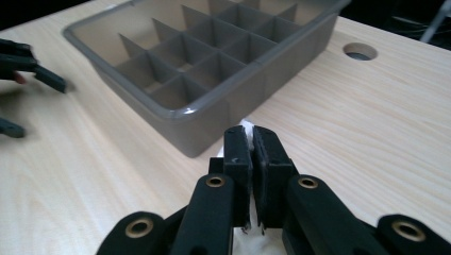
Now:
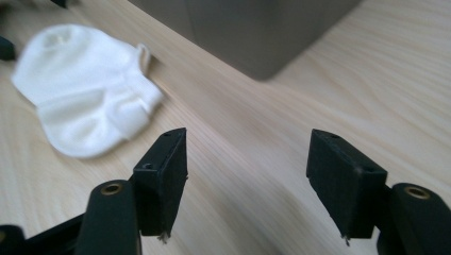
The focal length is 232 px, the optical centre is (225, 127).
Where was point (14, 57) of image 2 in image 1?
[23, 136]
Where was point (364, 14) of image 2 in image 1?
[271, 104]
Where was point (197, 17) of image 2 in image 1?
[148, 116]
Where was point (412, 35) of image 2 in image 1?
[298, 122]
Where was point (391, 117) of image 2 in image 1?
hidden
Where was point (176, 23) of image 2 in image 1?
[138, 113]
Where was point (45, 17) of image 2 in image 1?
[48, 101]
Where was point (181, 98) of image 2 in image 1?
[136, 169]
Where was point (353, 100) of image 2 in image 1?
hidden
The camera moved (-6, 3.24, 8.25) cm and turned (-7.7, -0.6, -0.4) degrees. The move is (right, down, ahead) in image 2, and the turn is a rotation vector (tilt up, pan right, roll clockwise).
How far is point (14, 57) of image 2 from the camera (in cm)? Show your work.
In image 1: (23, 136)
Lens distortion: small
Without the rotation = (23, 136) rotated by (7.7, 0.6, 0.4) degrees = (26, 103)
Shift in y = 103 - 57 = 46 px
Pixels from centre = 103 - 127 = -24 px
Depth = (focal length * move down - pixels from centre * move ahead) / shift = (232 * 3.24 - (-24) * 8.25) / 46 = (751.68 - (-198)) / 46 = 949.68 / 46 = 20.6 cm
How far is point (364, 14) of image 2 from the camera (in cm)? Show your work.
In image 1: (271, 104)
Lens distortion: small
Without the rotation = (271, 104) rotated by (7.7, 0.6, 0.4) degrees = (275, 72)
Shift in x = 275 - 364 = -89 px
Pixels from centre = 275 - 225 = 50 px
Depth = (focal length * move right - pixels from centre * move ahead) / shift = (232 * (-6) - 50 * 8.25) / (-89) = (-1392 - 412.5) / (-89) = -1804.5 / (-89) = 20.3 cm
